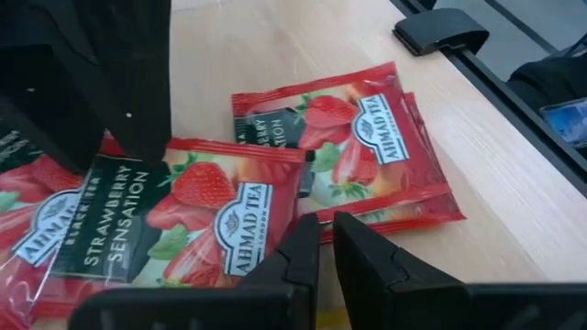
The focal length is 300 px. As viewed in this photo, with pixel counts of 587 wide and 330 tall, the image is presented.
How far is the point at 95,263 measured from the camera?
0.320ft

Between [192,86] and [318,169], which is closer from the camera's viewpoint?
[318,169]

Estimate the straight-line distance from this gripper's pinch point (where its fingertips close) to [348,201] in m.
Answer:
0.01

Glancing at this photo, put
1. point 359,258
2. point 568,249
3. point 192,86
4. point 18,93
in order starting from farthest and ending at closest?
point 192,86 → point 568,249 → point 18,93 → point 359,258

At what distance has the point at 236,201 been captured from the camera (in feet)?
0.36

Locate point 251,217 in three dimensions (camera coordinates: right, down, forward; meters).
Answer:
(-0.016, 0.018, 0.107)

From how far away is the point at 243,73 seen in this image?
6.06 inches

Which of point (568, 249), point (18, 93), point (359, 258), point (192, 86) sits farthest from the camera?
point (192, 86)

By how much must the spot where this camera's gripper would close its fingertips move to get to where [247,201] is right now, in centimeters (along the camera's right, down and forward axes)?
(-2.8, -0.7, 0.1)

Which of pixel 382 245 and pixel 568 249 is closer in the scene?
pixel 382 245

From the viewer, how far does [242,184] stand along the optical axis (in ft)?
0.37

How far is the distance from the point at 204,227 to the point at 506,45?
1.98 meters

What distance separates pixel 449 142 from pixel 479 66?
0.215ft

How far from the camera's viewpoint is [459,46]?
0.578ft

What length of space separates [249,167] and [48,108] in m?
0.07

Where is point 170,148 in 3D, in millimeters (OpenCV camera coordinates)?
(-51, -8, 120)

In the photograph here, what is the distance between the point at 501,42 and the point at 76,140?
199.5 cm

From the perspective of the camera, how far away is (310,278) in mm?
61

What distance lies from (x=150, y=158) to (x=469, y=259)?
0.399 feet

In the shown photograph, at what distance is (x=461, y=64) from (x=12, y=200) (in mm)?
221

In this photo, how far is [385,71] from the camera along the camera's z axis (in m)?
0.15

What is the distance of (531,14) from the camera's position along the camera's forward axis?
176.1 centimetres

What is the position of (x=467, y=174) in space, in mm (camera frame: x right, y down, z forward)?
(76, 3, 131)

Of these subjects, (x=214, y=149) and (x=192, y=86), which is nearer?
(x=214, y=149)

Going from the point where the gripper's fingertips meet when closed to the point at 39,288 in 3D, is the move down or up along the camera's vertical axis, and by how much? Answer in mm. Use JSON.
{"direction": "down", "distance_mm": 19}

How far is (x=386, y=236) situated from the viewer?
0.371ft

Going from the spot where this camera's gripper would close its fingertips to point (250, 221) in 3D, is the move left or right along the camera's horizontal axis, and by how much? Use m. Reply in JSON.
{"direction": "left", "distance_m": 0.026}
